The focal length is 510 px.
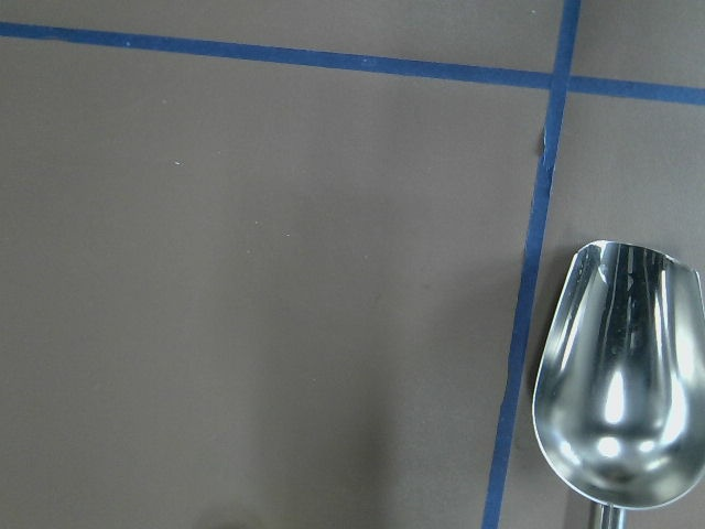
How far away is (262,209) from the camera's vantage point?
0.340m

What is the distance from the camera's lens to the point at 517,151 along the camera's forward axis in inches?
12.56

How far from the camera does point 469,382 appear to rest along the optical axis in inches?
12.90

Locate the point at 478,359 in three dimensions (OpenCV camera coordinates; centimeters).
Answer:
(8.0, 6.2, 32.6)

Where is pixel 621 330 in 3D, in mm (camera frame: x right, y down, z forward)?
(159, 40, 302)

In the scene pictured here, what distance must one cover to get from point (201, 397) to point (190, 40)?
0.795 feet

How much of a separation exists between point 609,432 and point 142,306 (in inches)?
12.20

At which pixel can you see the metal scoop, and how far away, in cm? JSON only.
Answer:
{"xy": [617, 375], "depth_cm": 30.1}

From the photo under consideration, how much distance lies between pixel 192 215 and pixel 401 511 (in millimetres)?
242

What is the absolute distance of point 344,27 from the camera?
1.081 ft

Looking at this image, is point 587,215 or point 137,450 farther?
point 137,450

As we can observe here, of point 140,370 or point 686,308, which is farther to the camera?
point 140,370

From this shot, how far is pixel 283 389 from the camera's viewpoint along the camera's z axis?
1.125 ft

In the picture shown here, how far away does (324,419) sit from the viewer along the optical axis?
340 mm

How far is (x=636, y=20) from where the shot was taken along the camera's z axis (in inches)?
12.13

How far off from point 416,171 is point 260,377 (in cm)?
17.2

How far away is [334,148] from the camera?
0.333m
